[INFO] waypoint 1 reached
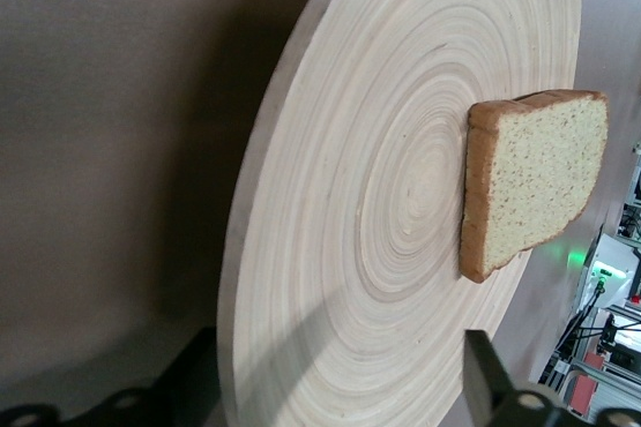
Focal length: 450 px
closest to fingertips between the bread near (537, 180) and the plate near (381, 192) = the plate
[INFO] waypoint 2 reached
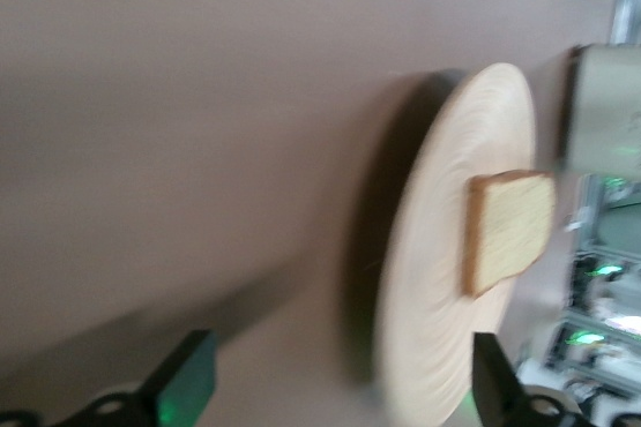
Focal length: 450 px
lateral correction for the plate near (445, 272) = right: 0.069 m
